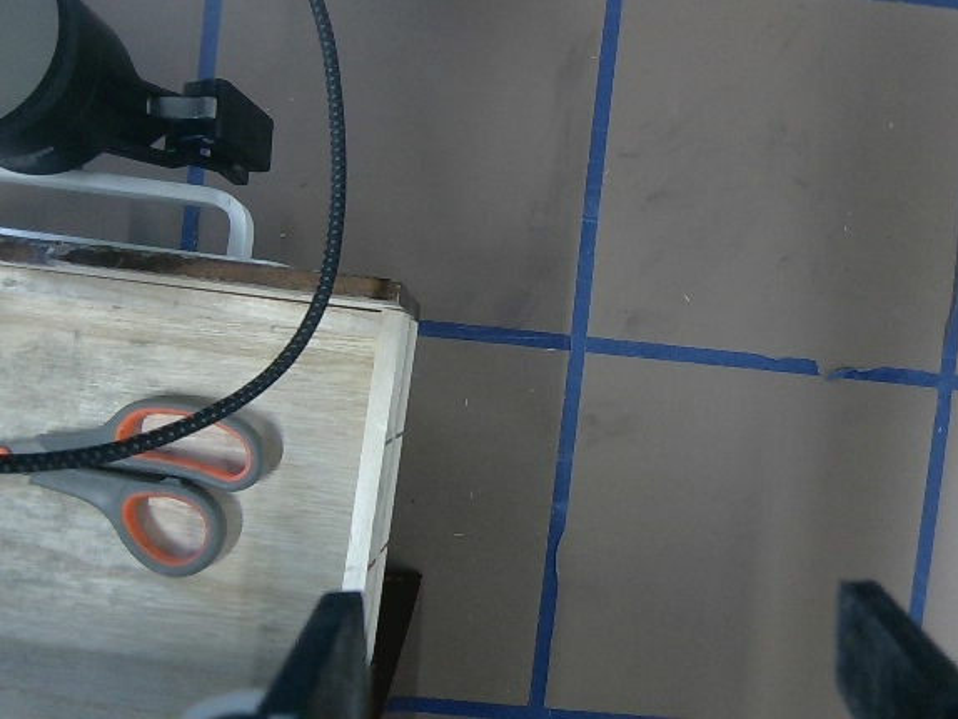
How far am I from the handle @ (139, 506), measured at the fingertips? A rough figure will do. approx. 28 centimeters
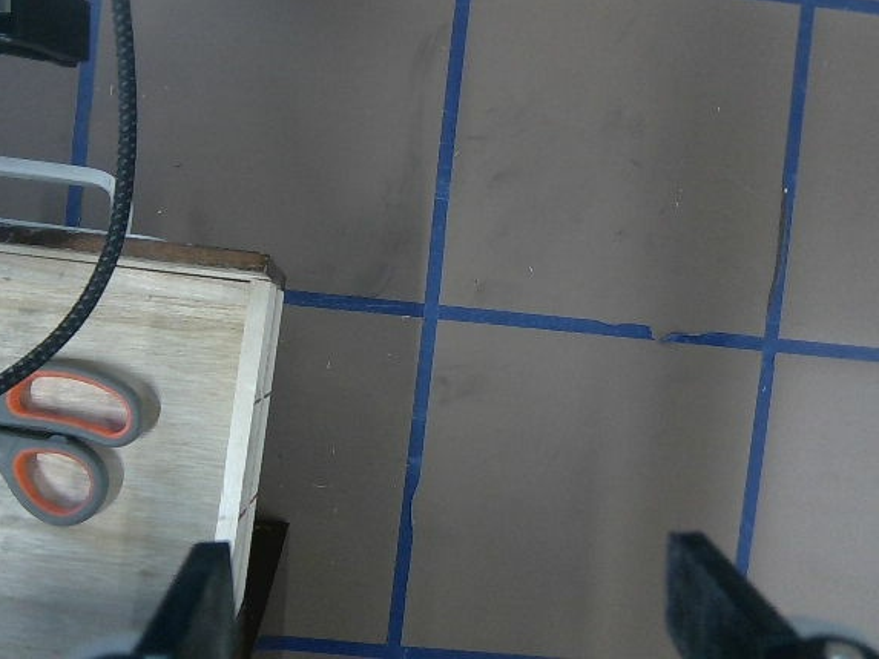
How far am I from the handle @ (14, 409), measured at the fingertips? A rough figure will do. approx. 28 centimeters
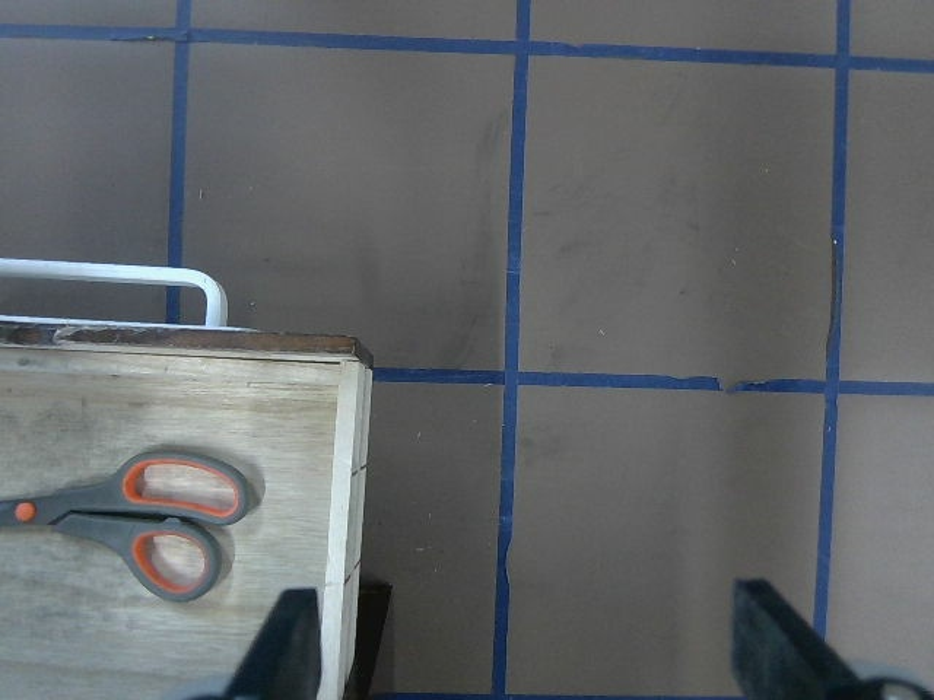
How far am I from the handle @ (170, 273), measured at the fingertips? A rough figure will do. approx. 28 centimeters
